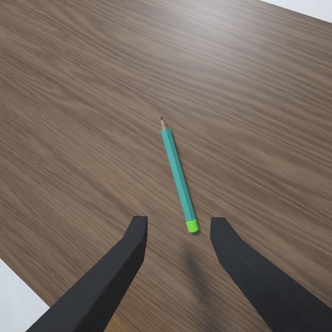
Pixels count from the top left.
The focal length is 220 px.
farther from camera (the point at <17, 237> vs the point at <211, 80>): point at <17, 237>
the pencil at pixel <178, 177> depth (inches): 7.1
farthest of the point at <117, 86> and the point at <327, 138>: point at <117, 86>
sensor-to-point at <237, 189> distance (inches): 6.8
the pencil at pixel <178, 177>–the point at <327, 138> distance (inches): 4.3
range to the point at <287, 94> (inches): 6.0
